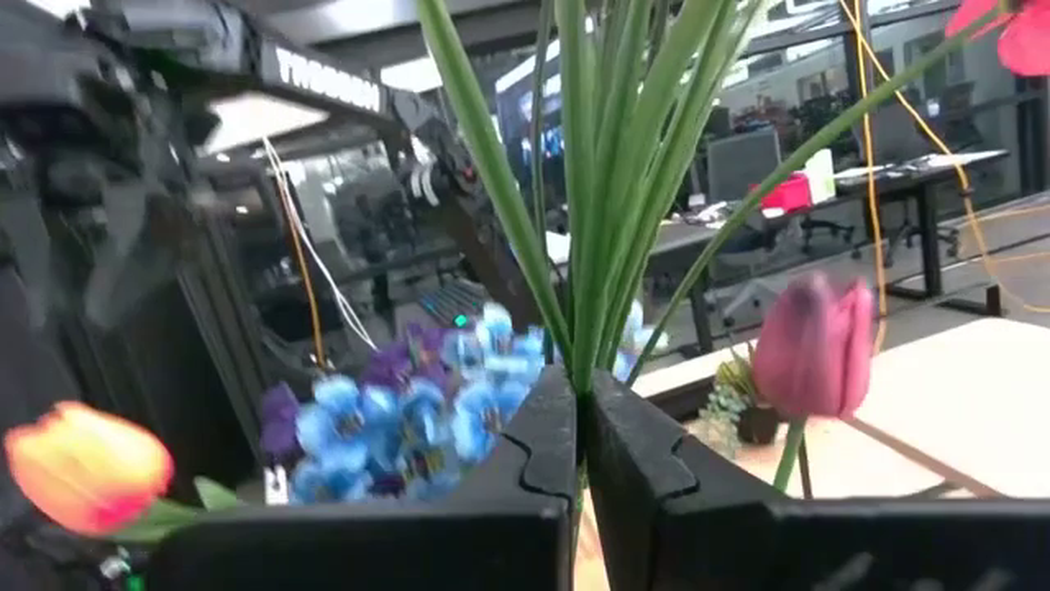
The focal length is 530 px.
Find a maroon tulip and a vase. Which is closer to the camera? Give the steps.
Maroon tulip: at (811, 363), depth ≈ 16.3 cm
Vase: at (760, 419), depth ≈ 59.5 cm
Comparison: 16.3 < 59.5
Answer: maroon tulip
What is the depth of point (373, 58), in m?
3.028
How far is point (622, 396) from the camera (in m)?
0.089
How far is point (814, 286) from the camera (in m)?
0.165
